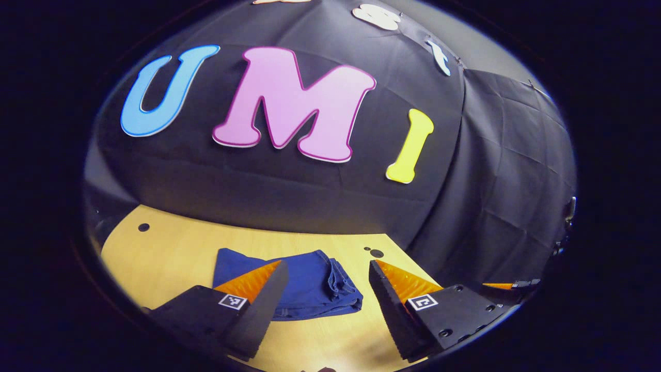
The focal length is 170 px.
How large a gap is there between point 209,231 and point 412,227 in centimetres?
85.4

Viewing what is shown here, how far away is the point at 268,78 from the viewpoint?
26.6cm

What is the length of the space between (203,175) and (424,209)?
2.811ft

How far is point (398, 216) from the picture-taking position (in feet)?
2.101

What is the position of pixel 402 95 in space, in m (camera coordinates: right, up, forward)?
(0.217, 0.318, 0.390)

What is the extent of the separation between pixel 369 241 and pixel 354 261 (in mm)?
160

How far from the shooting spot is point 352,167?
0.461 m

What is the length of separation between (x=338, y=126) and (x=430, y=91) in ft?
1.350

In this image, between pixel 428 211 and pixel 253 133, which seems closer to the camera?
pixel 253 133

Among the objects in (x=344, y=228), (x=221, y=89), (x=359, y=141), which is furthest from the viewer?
(x=344, y=228)

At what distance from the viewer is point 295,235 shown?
0.549 m

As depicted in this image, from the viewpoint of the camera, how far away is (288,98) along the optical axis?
30.8 centimetres

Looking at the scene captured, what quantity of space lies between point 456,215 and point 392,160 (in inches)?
19.22

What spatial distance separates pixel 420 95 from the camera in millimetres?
410

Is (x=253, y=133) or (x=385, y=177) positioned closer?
(x=253, y=133)

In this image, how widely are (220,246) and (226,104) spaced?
0.435 metres

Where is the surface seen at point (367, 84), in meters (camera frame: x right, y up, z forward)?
(0.098, 0.307, 0.341)

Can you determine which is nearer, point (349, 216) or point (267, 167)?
point (267, 167)

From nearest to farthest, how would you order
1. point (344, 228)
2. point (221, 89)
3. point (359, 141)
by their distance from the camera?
point (221, 89)
point (359, 141)
point (344, 228)

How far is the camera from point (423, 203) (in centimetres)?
65.4

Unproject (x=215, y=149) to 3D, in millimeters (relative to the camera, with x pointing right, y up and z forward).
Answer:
(-272, 106, 314)

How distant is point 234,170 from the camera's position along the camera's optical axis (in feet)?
1.183

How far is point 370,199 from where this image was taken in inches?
21.52
